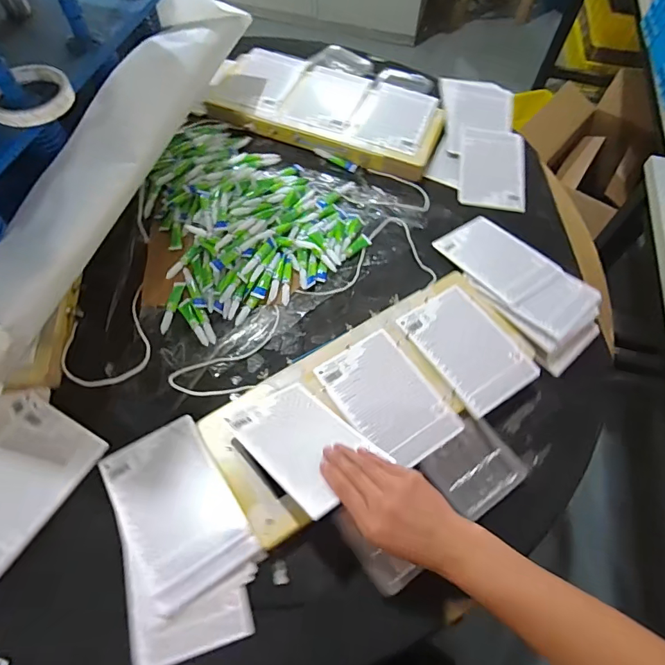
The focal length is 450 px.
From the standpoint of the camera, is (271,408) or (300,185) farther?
(300,185)

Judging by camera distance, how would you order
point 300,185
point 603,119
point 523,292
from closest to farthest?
point 523,292
point 300,185
point 603,119

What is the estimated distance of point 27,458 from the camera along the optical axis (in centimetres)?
54.2

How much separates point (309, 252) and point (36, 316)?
0.37 meters

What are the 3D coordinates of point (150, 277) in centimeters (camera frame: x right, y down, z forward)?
(-27.3, -8.2, 68.0)

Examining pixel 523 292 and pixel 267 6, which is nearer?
pixel 523 292

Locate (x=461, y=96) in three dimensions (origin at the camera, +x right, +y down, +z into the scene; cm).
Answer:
(24.5, -44.9, 85.7)

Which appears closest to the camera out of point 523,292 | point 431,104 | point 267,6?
point 523,292

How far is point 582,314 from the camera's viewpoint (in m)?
0.64

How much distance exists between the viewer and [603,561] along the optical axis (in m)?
1.17

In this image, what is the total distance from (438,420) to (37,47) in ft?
2.33

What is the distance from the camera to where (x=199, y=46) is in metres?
0.70

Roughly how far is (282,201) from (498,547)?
0.57m

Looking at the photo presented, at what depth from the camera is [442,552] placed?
0.39 metres

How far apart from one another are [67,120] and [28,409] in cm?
36.1

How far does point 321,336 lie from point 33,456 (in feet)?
1.27

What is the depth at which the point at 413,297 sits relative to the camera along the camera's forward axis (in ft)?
2.11

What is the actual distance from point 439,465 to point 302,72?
76.1 centimetres

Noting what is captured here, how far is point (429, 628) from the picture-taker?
484mm

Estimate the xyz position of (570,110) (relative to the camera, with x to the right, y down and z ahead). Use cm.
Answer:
(76.1, -71.0, 143.7)

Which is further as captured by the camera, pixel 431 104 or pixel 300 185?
pixel 431 104

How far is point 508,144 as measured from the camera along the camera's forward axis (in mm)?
817

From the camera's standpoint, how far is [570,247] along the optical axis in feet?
2.48
